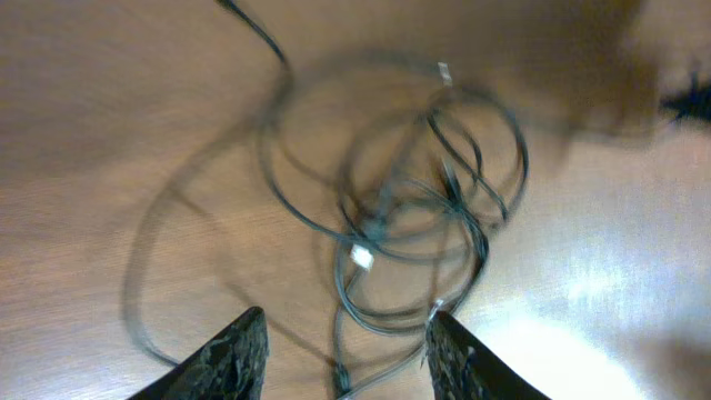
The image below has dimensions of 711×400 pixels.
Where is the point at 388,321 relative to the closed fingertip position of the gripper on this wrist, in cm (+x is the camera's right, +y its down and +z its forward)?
(2.4, 5.6, 17.2)

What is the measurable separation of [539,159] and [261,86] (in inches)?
8.75

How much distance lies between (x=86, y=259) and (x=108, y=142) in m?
0.08

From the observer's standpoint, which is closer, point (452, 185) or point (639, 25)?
point (452, 185)

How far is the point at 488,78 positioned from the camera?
0.930 ft

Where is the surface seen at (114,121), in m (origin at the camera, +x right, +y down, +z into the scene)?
(-0.169, -0.055, 0.250)

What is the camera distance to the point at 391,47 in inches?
10.83

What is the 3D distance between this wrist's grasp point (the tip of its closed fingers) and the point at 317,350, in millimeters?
184

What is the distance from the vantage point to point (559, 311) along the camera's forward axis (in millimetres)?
284

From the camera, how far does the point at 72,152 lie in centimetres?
24.6

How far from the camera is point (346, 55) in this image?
27.1 centimetres

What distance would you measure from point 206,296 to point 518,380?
0.777 feet

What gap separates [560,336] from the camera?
28.3 cm

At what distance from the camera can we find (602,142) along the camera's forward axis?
0.29 m

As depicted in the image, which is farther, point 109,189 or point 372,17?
point 372,17

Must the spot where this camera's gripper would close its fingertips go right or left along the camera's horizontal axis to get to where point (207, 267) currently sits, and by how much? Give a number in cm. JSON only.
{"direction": "left", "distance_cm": 10.5}

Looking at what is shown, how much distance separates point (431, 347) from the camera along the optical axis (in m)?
0.09

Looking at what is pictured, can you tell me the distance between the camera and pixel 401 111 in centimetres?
27.4

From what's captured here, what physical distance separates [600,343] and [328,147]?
26.7cm

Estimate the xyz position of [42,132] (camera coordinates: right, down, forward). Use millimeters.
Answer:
(-215, -47, 244)

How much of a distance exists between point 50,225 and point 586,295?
1.311ft

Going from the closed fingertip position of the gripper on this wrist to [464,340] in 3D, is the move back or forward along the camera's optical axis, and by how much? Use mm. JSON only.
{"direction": "back", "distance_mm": 20}

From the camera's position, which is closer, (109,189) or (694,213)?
(109,189)

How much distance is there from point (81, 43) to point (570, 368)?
43.7 cm

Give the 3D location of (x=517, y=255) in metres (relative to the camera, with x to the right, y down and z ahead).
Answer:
(0.126, 0.042, 0.282)
